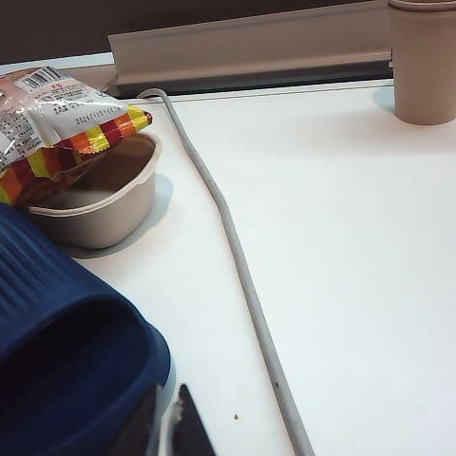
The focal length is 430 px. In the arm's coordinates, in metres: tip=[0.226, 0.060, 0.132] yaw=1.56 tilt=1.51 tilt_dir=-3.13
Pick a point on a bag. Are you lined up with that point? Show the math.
Bag: at (21, 124)
Going straight down, the gripper lands: below the image
Error right in the image: about -0.115 m
Error up in the image: about 0.204 m
Image right, in the arm's axes = (cos(yaw), sin(yaw)) = (cos(1.56), sin(1.56)) = (0.011, 1.000)
Image up, in the arm's axes = (-sin(yaw), cos(yaw)) = (-1.000, 0.011)
Move = error right * image right + error up * image up = -0.115 * (0.011, 1.000) + 0.204 * (-1.000, 0.011) = (-0.205, -0.113) m
Target = tip + move = (0.226, 0.060) + (-0.205, -0.113) = (0.021, -0.053) m
Distance to move = sqrt((-0.205)^2 + (-0.113)^2) = 0.234 m
Lined up (within 0.02 m)? 0.234 >= 0.02, so no
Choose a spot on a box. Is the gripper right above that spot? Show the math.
Box: at (120, 195)
Going straight down, the gripper lands: below the image
Error right in the image: about -0.067 m
Error up in the image: about 0.190 m
Image right, in the arm's axes = (cos(yaw), sin(yaw)) = (cos(1.56), sin(1.56)) = (0.011, 1.000)
Image up, in the arm's axes = (-sin(yaw), cos(yaw)) = (-1.000, 0.011)
Move = error right * image right + error up * image up = -0.067 * (0.011, 1.000) + 0.190 * (-1.000, 0.011) = (-0.191, -0.065) m
Target = tip + move = (0.226, 0.060) + (-0.191, -0.065) = (0.035, -0.005) m
Distance to move = sqrt((-0.191)^2 + (-0.065)^2) = 0.202 m
Lined up (within 0.02 m)? 0.202 >= 0.02, so no
